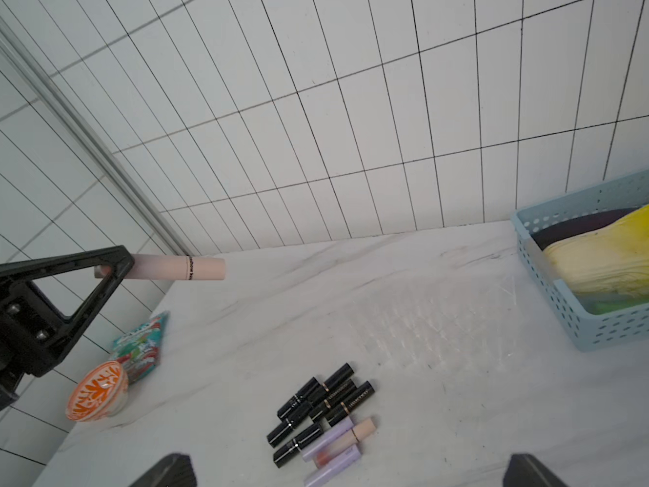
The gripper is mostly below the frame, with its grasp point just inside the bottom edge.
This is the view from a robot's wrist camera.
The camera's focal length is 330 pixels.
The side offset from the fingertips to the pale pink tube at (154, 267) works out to 14.6 cm left.
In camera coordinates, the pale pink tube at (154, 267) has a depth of 24.5 cm.
